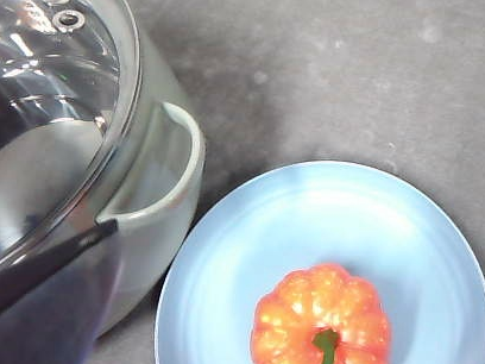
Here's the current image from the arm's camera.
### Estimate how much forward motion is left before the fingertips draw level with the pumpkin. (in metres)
0.113

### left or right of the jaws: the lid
left

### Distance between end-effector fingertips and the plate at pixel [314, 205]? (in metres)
0.240

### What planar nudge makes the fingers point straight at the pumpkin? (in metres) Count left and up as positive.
(-0.005, -0.126)

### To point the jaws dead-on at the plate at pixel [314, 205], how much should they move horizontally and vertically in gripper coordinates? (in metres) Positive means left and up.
(-0.003, -0.111)

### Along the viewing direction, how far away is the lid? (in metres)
0.384

